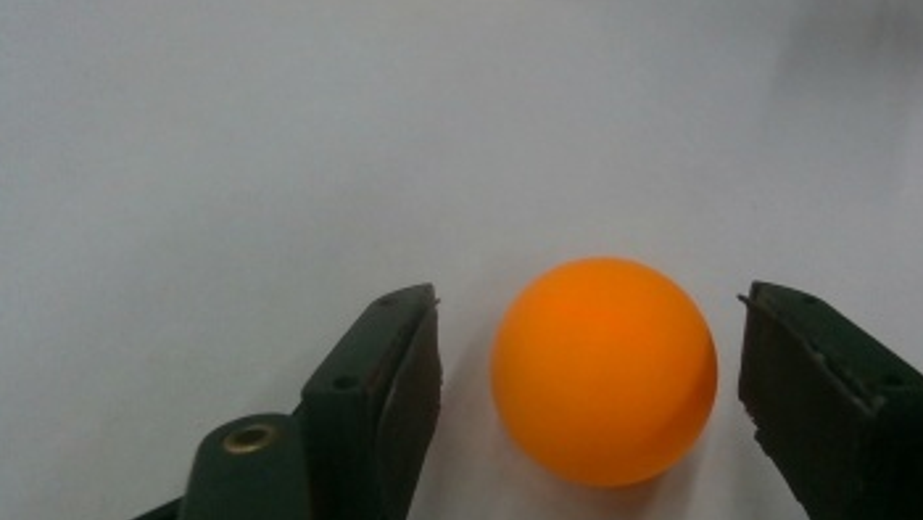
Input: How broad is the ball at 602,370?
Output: 3.8 centimeters.
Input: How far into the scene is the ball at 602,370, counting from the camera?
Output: 8.9 centimeters.
